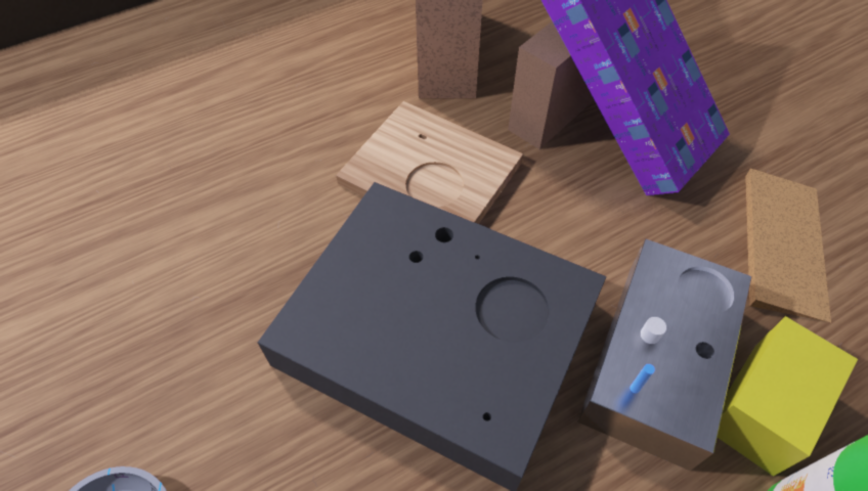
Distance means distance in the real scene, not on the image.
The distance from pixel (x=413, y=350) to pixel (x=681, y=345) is 188mm.
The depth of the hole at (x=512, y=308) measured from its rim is 5mm.
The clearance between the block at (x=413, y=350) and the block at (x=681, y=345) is 17mm.
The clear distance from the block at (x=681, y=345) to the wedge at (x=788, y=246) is 16mm.
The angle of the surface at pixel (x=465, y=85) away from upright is 0 deg.
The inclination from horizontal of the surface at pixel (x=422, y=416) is 0 deg.
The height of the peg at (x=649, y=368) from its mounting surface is 34mm.
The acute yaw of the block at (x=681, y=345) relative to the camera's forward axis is 25 deg.
